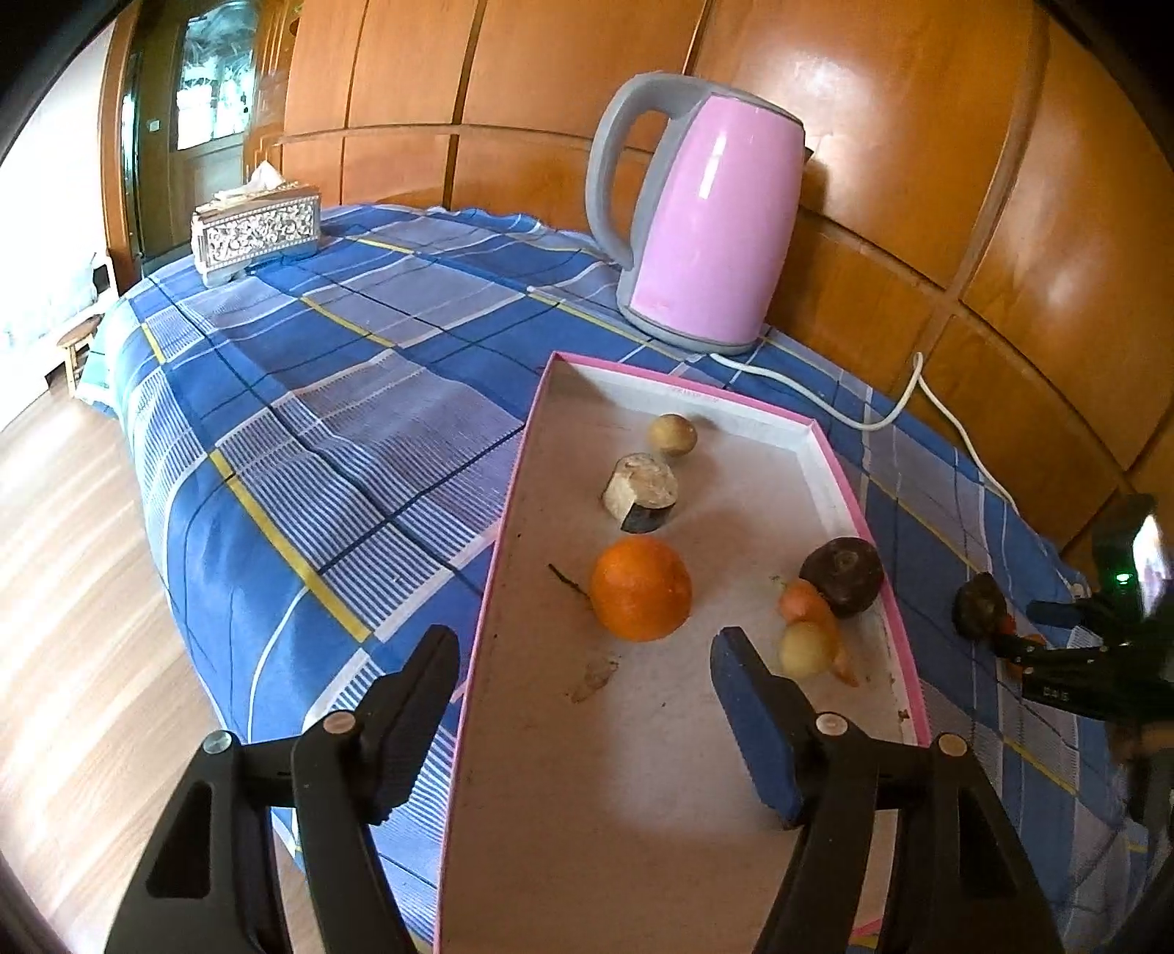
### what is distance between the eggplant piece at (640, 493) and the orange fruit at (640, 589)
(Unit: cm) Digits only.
6.1

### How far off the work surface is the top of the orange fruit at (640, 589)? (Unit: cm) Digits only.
3.7

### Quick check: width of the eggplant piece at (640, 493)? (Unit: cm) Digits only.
3.2

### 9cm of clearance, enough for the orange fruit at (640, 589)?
yes

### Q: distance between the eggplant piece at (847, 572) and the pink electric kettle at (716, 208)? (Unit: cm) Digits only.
28.5

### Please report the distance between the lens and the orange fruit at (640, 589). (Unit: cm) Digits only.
15.4

